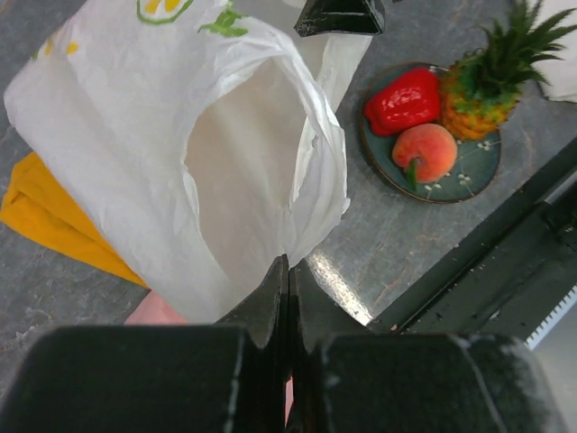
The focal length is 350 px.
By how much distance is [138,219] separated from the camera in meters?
0.23

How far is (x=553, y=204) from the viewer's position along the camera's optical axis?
51.2 cm

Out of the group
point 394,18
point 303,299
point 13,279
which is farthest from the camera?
point 394,18

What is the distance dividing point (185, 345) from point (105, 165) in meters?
0.24

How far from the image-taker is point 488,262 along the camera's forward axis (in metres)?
0.48

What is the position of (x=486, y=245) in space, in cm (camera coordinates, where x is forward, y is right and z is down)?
(49.0, 26.9, 3.9)

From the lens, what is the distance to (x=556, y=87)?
55.9cm

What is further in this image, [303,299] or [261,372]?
[303,299]

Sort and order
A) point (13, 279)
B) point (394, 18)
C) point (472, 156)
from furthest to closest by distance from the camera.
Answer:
point (394, 18), point (472, 156), point (13, 279)

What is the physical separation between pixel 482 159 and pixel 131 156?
0.46 meters

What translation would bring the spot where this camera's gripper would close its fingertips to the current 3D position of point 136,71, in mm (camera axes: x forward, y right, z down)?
(75, -99, -112)

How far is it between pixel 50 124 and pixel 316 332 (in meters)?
0.27

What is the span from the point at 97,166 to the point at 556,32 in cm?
43.2

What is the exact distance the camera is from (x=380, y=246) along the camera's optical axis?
0.46 meters

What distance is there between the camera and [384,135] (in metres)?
0.47

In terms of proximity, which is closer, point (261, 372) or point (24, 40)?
point (261, 372)

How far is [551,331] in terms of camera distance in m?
0.47

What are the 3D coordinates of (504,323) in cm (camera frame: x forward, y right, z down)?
(45.8, 27.6, 13.8)

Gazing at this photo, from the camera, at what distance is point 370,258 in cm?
45.0

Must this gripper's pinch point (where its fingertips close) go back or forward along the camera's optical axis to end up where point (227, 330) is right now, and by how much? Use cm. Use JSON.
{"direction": "back", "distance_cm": 11.3}

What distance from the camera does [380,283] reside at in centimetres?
44.4

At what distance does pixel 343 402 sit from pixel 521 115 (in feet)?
2.14

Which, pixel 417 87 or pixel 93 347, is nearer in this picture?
pixel 93 347

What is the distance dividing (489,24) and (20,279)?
2.502 feet

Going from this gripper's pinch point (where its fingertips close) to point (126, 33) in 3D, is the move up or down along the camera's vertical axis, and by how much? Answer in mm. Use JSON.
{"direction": "up", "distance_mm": 140}

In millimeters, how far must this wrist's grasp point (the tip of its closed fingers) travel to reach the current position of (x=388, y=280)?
327

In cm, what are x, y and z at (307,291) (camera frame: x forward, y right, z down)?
(10.3, 0.4, 2.2)
